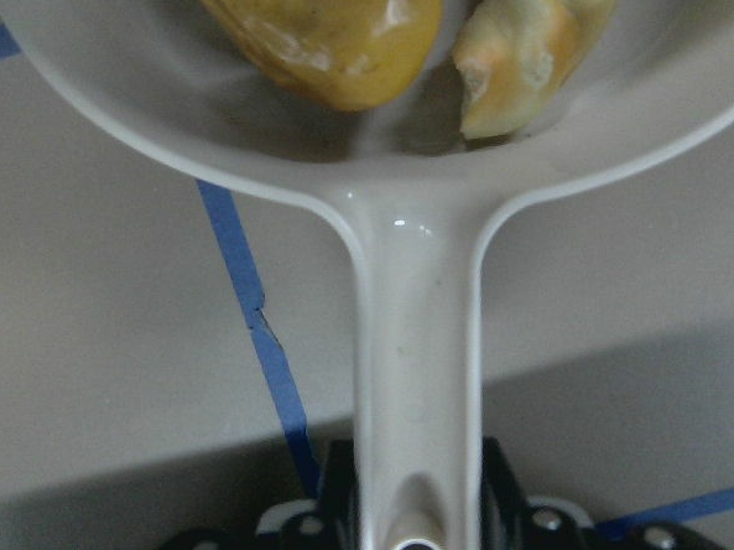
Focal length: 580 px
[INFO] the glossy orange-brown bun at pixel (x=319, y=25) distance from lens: 144 mm.
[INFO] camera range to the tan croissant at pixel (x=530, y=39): 157 mm.
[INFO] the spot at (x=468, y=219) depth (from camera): 140 mm.
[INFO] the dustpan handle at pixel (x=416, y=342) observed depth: 139 mm.
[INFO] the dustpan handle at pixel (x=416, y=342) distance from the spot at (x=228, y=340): 97 mm.
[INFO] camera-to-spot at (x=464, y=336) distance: 140 mm.
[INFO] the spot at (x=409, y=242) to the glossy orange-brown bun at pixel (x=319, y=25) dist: 59 mm.
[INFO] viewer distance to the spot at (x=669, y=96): 154 mm.
